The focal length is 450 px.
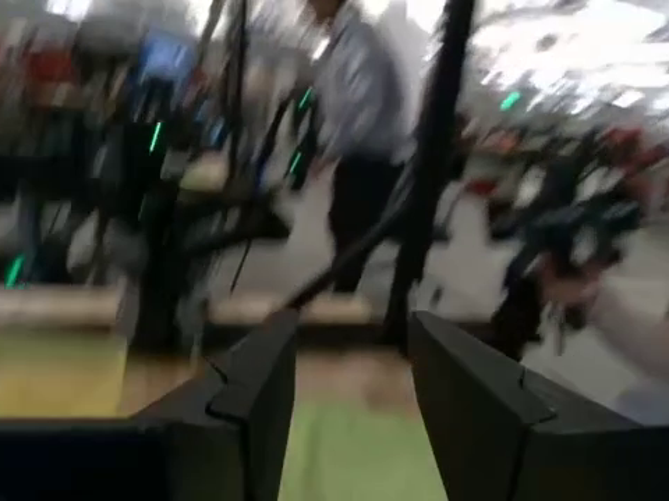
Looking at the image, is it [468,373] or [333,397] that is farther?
[333,397]

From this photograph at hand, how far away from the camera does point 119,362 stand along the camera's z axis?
53.2cm

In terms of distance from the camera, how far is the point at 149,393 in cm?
49.0

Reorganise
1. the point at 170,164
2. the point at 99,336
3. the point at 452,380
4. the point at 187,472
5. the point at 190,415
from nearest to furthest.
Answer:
the point at 187,472 < the point at 190,415 < the point at 452,380 < the point at 170,164 < the point at 99,336

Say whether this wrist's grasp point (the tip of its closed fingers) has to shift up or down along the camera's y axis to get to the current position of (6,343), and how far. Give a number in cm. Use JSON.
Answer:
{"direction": "down", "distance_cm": 9.4}

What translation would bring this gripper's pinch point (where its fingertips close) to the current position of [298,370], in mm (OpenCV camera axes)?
(-53, 135, 468)

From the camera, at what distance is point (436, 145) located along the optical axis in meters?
0.58

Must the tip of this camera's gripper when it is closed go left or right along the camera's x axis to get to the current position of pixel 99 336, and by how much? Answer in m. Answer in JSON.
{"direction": "left", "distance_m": 0.314}

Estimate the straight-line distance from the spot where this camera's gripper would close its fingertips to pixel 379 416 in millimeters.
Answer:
443

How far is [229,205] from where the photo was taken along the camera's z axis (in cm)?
59.5

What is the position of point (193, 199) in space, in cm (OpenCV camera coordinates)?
(-17.6, -6.3, 55.5)

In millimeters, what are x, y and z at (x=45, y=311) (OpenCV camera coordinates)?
(-403, 84, 610)

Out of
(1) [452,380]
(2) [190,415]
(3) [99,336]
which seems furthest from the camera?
(3) [99,336]

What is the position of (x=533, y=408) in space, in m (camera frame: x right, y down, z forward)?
(0.028, 0.022, 0.063)

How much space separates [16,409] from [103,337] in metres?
0.15

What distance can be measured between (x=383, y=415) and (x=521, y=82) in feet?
11.26

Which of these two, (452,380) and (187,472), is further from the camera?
(452,380)

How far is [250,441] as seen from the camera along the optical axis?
59 mm

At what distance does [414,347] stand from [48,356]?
1.852 feet

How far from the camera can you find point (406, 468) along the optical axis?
1.477ft

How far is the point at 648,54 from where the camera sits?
3.21 meters

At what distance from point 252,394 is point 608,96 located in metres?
3.93

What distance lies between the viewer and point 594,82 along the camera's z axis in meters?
3.27

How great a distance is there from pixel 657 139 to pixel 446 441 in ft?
13.08

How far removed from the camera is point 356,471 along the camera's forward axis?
43.6cm

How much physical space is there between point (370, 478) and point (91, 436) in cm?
45.1
